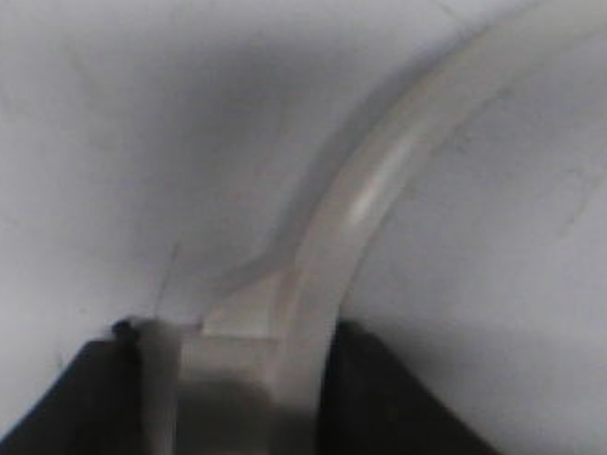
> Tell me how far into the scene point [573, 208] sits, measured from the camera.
Approx. 134 millimeters.
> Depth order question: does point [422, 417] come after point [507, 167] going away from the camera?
No.
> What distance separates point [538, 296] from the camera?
Approx. 135 millimeters.
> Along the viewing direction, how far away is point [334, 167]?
Approx. 132 millimeters.
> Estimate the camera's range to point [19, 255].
Approx. 129 millimeters.
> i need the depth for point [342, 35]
Approx. 130 millimeters.
